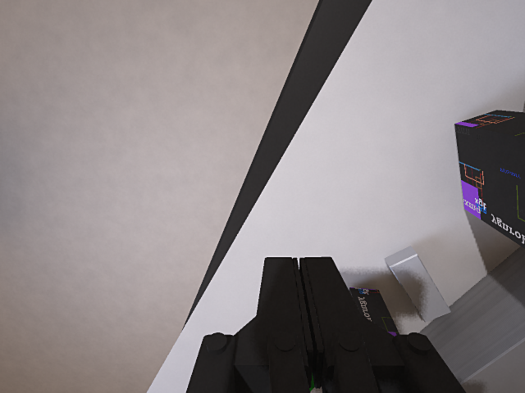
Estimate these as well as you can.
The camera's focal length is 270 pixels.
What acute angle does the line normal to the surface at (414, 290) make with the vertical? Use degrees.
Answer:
0 degrees
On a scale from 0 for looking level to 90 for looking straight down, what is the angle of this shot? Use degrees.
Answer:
68 degrees
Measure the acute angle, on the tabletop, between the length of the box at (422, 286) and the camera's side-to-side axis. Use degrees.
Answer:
55 degrees
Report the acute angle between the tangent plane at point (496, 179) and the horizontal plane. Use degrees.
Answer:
90 degrees
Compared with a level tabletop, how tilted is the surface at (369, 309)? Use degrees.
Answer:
90 degrees
